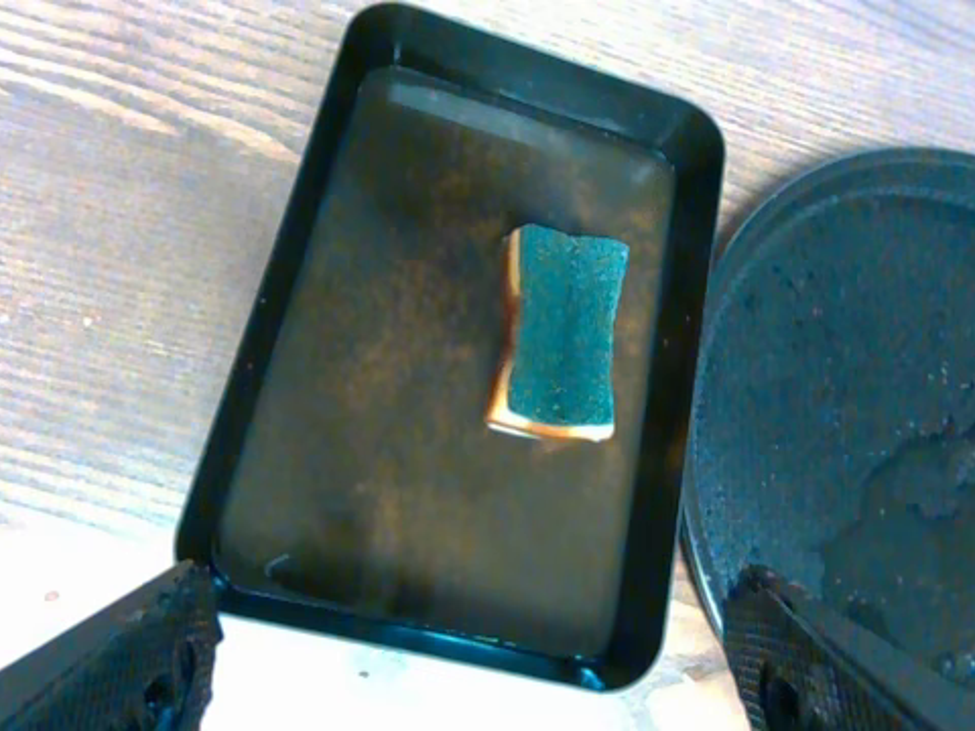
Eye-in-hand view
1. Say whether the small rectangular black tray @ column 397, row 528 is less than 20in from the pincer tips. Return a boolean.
true
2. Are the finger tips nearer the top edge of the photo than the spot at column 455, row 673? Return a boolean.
true
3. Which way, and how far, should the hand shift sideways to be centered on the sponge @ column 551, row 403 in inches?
1.4 to the right
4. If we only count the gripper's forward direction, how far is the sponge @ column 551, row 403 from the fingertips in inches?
7.0
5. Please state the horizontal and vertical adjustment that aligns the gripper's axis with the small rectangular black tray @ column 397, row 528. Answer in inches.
1.2 to the left / 4.5 down
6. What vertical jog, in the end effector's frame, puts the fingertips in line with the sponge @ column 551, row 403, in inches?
2.6 down
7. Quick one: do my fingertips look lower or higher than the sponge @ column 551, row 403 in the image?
lower
